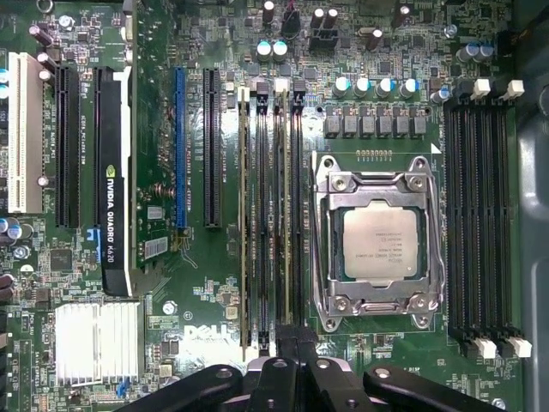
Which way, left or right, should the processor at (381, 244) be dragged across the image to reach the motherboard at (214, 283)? Left
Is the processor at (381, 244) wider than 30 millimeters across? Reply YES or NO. YES
